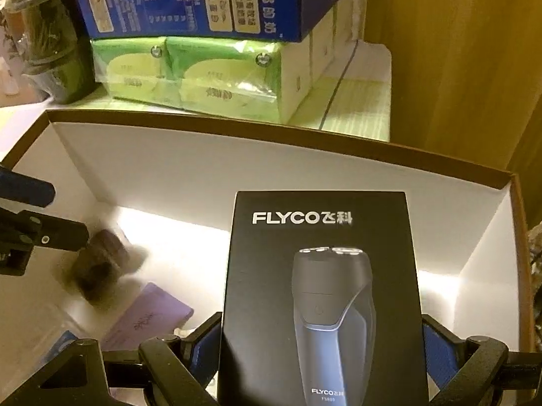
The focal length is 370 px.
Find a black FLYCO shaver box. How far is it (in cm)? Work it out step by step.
Pixel: (322, 341)
Edges: (224, 308), (420, 309)
Apparent size = sqrt((420 - 224)^2 + (309 - 308)^2) = 196 px
Real size: about 6.7 cm
Distance from the camera = focal length * real size / apparent size = 370 * 6.7 / 196 = 12.6 cm
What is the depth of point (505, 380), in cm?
8.0
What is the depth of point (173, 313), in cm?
25.1
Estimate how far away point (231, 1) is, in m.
0.277
